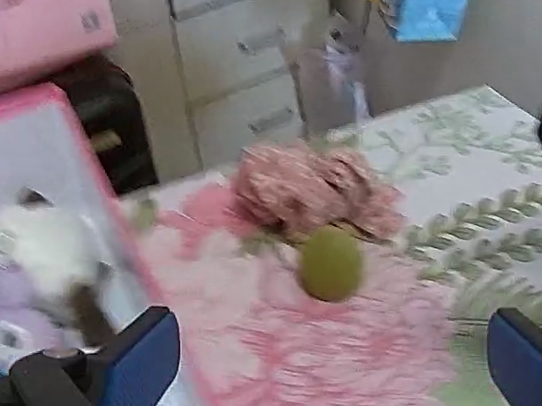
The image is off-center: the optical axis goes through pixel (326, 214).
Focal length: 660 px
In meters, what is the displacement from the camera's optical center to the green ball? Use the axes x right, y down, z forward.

0.003, 0.056, 0.385

